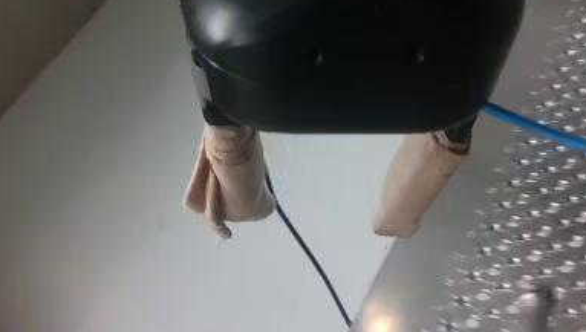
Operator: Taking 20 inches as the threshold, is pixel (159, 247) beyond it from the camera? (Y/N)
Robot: Y
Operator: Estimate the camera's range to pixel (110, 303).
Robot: 128.3 centimetres from the camera.
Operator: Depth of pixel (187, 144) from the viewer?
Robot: About 150.9 centimetres.
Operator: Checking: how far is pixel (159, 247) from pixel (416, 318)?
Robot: Around 111.7 centimetres.
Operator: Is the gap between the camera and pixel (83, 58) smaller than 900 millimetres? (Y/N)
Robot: N
